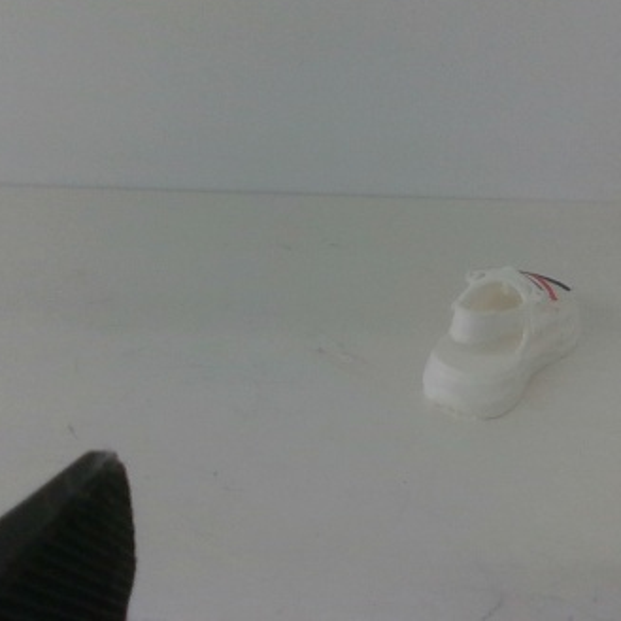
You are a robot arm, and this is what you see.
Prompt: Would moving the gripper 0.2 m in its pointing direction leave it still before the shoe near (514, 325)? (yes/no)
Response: yes

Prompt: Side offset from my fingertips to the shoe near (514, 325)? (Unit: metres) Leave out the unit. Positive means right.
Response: 0.077

